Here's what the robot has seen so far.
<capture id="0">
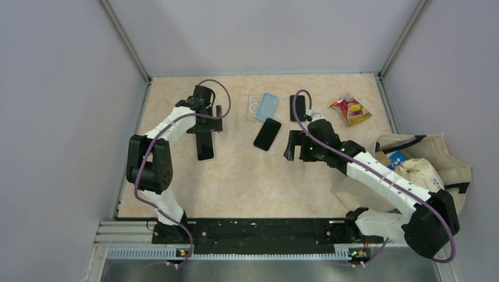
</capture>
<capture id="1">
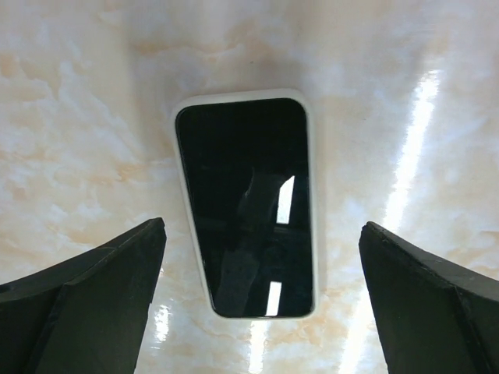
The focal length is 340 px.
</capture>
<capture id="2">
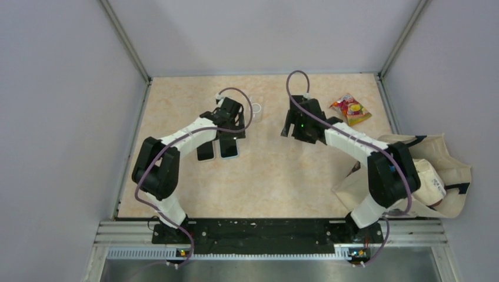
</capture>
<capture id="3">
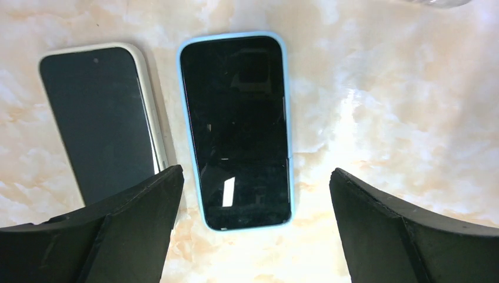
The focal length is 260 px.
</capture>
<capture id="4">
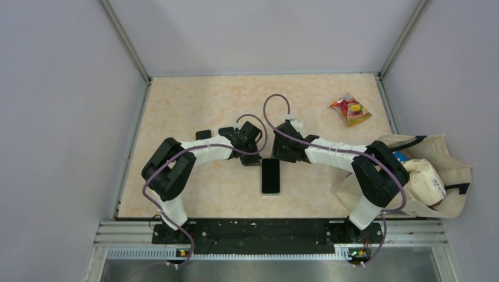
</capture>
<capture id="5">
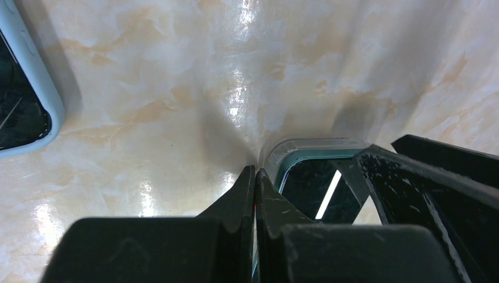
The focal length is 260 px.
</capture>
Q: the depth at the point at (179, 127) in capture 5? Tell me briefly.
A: 12.1 cm or so.
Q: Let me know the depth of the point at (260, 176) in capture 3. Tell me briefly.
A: Close to 19.6 cm.
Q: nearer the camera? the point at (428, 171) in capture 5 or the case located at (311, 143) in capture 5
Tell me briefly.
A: The point at (428, 171) in capture 5.
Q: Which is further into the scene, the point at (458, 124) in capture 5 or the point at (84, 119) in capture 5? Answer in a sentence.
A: The point at (458, 124) in capture 5 is further.
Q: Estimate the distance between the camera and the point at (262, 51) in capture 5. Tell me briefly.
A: Around 11.5 cm.
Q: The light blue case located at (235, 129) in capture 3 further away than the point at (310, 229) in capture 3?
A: No
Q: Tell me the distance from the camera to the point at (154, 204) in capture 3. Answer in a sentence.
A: It's 11.0 cm away.
